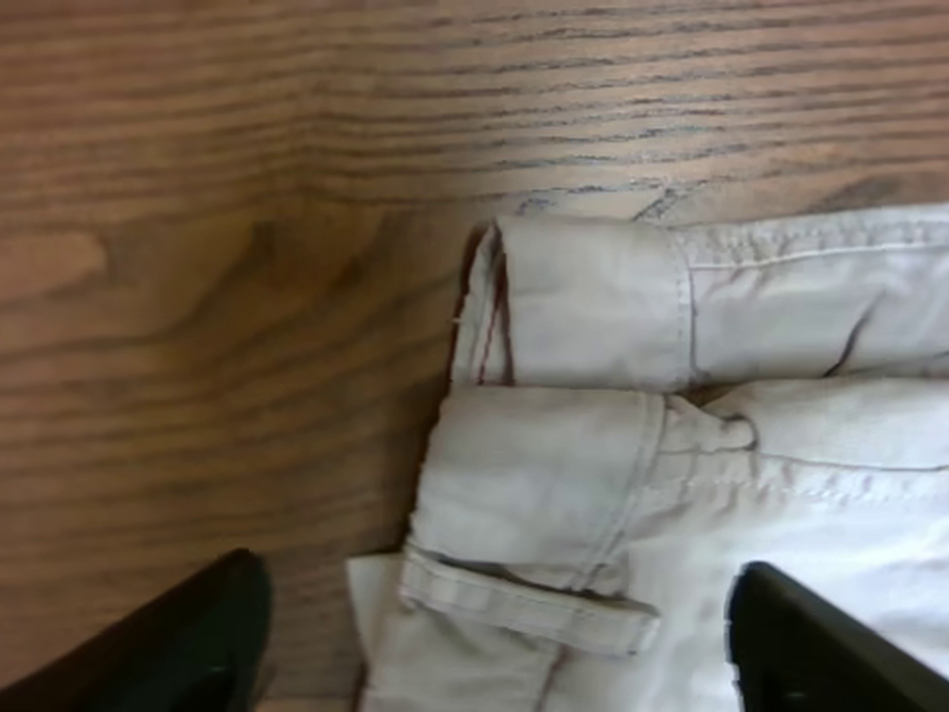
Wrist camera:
Query: I need to line up with the cloth at (912, 471). How far sideways?
Result: 9.5 cm to the right, roughly.
Query: Forward gap along the tool axis between gripper tips and the cloth at (912, 471)?
Result: Approx. 5.0 cm.
